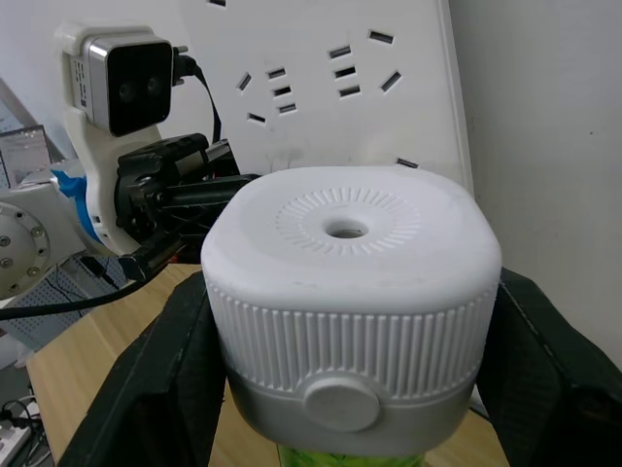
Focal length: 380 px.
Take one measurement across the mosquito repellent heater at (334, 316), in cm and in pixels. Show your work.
True size ≈ 5.0 cm
Edges: (214, 316), (491, 316)
Size in the image = 491 − 214 = 277 px
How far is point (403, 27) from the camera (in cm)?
11.6
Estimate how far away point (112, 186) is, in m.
0.184
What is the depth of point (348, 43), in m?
0.125
